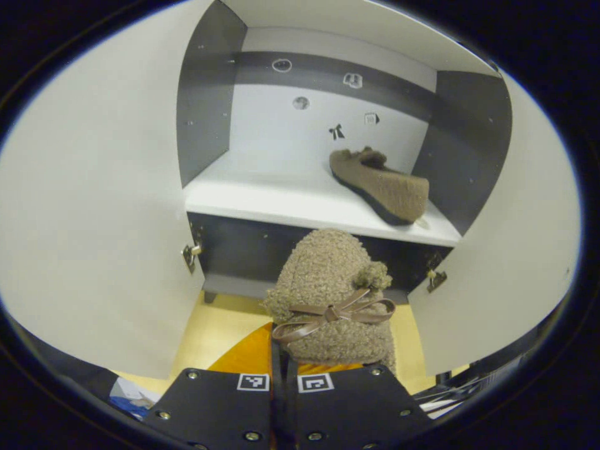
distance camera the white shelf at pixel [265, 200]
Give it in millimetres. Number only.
344
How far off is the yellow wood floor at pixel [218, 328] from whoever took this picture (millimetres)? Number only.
481
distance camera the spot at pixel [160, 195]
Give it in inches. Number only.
8.7
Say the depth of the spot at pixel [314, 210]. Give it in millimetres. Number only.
341
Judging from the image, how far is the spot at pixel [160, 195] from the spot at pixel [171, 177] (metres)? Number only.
0.038
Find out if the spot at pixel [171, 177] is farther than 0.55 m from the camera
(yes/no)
no
